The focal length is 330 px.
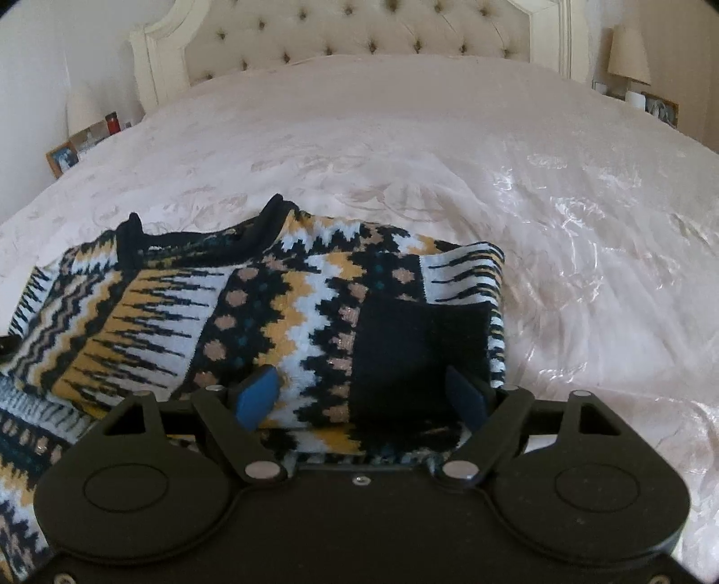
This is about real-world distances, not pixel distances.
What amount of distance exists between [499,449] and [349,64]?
3.249 feet

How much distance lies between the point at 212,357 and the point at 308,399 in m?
0.053

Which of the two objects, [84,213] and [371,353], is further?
[84,213]

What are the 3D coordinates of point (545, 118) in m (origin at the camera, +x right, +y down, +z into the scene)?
(0.296, -0.300, 0.435)

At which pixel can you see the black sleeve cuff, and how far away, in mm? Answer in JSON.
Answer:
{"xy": [418, 355], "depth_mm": 133}

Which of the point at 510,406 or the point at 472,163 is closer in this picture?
the point at 510,406

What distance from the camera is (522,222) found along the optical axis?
8.43 inches

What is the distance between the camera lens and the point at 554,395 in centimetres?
12.2

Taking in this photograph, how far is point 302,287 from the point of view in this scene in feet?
0.550

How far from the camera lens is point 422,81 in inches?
23.87

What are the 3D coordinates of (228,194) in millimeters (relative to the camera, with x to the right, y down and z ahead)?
(-137, -107, 304)

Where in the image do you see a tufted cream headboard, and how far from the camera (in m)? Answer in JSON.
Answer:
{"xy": [360, 31], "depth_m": 0.842}

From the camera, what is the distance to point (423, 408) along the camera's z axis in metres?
0.116

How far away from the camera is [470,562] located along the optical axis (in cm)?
3.5

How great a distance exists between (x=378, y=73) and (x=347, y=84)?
0.339 ft

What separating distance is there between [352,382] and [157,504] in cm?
9.0

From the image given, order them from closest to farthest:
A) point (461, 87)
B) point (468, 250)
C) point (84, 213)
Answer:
point (468, 250) → point (84, 213) → point (461, 87)

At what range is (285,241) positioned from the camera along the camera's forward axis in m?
0.219

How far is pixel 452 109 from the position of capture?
47.5 cm
